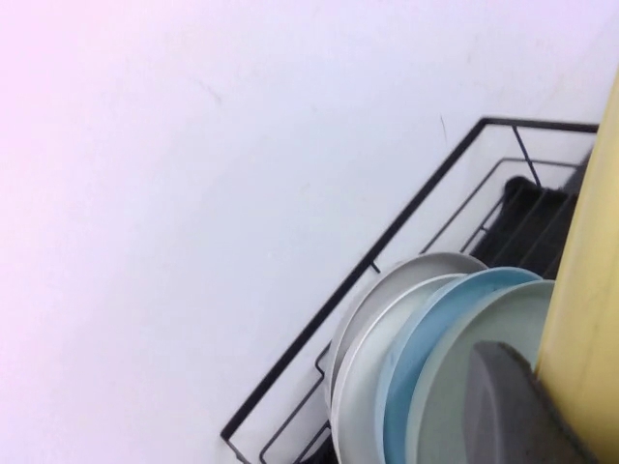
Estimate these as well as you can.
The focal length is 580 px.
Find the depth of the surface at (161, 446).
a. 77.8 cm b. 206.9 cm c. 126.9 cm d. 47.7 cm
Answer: d.
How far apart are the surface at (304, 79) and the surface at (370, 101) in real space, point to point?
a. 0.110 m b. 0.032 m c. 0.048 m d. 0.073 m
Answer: d.
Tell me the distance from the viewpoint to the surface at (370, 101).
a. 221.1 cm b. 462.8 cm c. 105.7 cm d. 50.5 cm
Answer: d.
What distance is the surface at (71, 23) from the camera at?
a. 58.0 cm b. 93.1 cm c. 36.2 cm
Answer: c.
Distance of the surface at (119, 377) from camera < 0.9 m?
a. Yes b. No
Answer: a.
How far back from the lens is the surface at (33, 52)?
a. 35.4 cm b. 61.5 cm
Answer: a.
